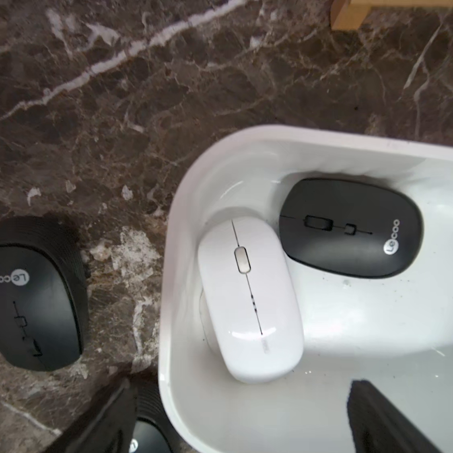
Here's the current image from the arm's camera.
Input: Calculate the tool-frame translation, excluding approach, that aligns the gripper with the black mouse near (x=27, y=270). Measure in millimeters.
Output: 125 millimetres left; 2 millimetres up.
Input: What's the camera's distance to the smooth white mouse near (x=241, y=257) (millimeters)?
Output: 170 millimetres.
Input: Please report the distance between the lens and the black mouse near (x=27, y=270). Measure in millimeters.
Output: 158 millimetres.
